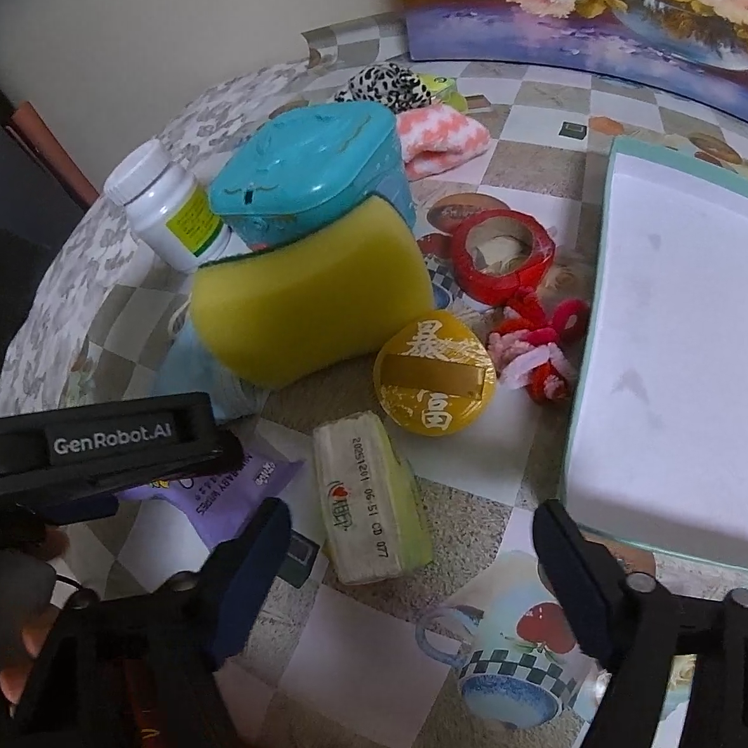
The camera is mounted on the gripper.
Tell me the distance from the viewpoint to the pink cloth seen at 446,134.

About 18.9 cm from the camera.

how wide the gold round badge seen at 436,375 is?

Just about 5.0 cm.

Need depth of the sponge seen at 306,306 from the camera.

Estimated at 14.0 cm.

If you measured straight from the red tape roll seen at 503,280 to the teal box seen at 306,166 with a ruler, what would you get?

Around 10.3 cm, point to point.

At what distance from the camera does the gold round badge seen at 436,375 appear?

Approximately 15.9 cm.

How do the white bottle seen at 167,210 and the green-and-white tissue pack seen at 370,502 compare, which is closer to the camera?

The green-and-white tissue pack sits closer.

